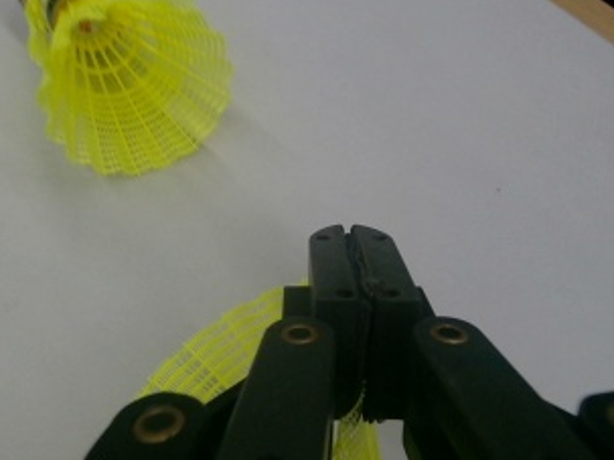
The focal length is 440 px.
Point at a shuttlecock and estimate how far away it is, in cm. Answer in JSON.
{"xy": [126, 47], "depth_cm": 17.3}
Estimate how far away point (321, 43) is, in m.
0.228
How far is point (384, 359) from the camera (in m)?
0.082
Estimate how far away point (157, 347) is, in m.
0.141
